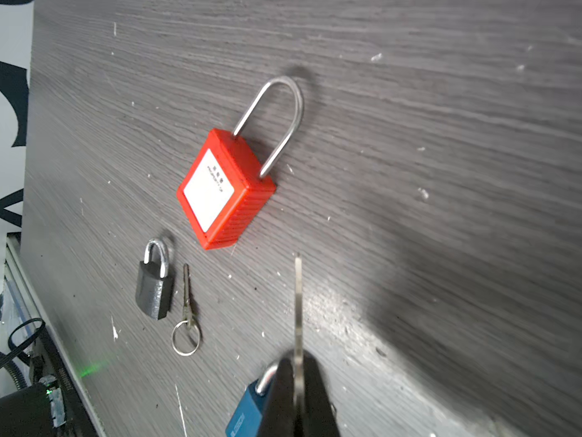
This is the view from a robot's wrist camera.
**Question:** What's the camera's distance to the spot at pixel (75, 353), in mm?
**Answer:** 324

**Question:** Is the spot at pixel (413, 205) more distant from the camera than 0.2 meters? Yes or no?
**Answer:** no

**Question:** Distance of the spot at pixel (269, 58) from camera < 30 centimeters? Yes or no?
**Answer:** yes

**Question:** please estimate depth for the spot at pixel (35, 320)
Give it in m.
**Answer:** 0.354

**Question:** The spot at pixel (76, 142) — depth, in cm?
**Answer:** 29.7

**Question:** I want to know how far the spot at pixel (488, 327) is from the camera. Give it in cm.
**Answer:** 9.2

